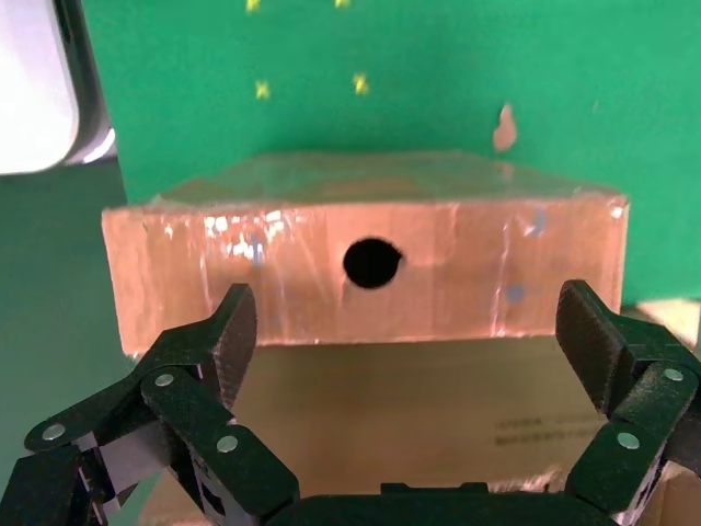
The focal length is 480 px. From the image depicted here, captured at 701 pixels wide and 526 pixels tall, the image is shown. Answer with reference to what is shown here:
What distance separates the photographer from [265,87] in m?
0.352

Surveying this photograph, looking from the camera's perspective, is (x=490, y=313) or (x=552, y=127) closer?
(x=490, y=313)

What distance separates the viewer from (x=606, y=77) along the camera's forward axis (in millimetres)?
336

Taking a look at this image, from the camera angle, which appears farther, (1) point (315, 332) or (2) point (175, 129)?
(2) point (175, 129)

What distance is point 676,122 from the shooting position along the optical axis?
1.126ft

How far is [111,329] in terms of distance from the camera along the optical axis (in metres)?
0.436

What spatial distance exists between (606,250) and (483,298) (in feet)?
0.150

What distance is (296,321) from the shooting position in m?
0.175

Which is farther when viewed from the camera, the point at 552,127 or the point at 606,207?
the point at 552,127

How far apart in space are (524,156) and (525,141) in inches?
0.42

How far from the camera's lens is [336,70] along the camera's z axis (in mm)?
346

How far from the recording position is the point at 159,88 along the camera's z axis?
0.357 metres

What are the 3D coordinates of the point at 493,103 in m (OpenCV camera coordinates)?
(0.105, -0.117, 0.346)

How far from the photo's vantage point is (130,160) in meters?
0.373

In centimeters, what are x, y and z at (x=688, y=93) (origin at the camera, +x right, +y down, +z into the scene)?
(24.9, -12.5, 33.7)

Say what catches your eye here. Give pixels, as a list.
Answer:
- box [370,264]

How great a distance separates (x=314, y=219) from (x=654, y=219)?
1.069ft

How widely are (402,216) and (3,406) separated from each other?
48.7 centimetres
